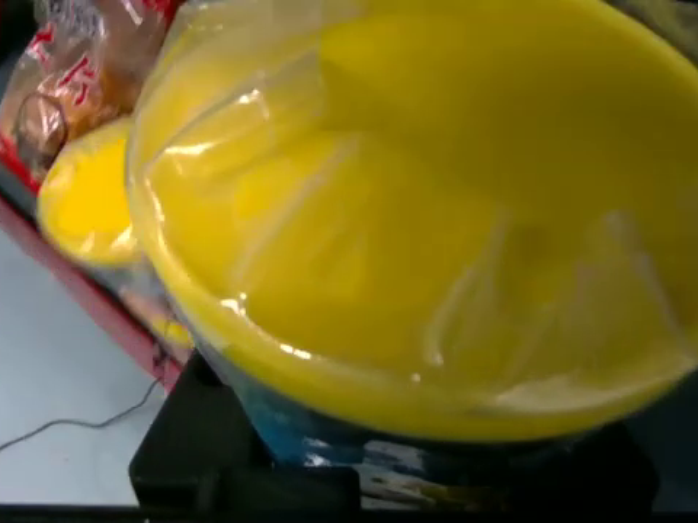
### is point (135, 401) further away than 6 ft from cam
no

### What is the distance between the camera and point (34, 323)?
4.7 ft

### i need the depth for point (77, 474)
4.0 ft

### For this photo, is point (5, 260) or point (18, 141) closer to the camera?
point (18, 141)

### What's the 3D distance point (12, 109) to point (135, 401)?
3.3 ft

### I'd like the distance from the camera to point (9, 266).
5.0 ft

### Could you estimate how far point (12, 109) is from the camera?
1.4 ft

